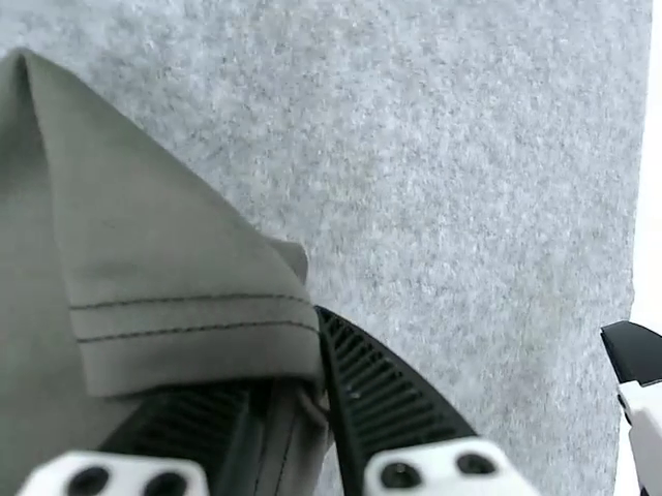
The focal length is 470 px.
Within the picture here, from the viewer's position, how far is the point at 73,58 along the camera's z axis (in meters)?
0.155

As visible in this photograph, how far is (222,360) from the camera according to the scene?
103mm

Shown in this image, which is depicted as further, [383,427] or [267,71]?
[267,71]

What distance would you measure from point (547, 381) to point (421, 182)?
0.581 feet

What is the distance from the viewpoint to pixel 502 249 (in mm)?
300

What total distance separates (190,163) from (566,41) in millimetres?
322

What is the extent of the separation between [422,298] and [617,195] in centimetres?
25.6

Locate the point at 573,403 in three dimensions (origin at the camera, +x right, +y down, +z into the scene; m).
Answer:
(0.185, 0.117, 0.343)

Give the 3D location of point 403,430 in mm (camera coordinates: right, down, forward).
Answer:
(15, 33, 83)

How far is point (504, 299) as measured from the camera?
0.299m

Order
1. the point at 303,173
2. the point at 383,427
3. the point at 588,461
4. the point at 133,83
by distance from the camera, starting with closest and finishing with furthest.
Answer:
the point at 383,427, the point at 133,83, the point at 303,173, the point at 588,461

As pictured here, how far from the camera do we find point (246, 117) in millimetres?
193

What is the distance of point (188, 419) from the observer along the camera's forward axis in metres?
0.086

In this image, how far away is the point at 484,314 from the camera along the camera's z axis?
0.933 ft

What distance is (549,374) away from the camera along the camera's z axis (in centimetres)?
32.7

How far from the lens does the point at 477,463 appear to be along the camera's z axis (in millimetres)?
76

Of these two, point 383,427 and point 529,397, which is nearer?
point 383,427

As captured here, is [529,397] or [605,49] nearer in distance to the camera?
[529,397]

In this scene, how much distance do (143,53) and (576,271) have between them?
33.3 cm

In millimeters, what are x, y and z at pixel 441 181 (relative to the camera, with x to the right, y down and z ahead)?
(70, -34, 267)

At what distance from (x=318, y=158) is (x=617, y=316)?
0.321m

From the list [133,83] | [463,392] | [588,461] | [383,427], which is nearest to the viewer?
[383,427]

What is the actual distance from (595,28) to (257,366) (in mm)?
421
